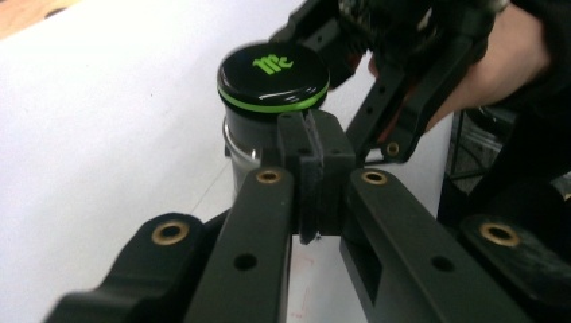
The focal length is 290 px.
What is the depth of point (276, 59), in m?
0.115
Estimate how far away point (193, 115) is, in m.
0.304
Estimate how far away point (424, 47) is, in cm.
11.8
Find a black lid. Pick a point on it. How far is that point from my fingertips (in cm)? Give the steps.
Where the fingertips would meet: pixel (298, 149), depth ≈ 10.8 cm
Black lid: pixel (272, 74), depth ≈ 11.0 cm
Ahead = object depth - fingertip depth = 11.0 - 10.8 = 0.2 cm
Right of the fingertips ≈ -1.0 cm
Down from the fingertips ≈ -2.8 cm
Straight-line distance = √(ahead² + right² + down²) = √(0.2² + (-1.0)² + (-2.8)²) = 3.0 cm
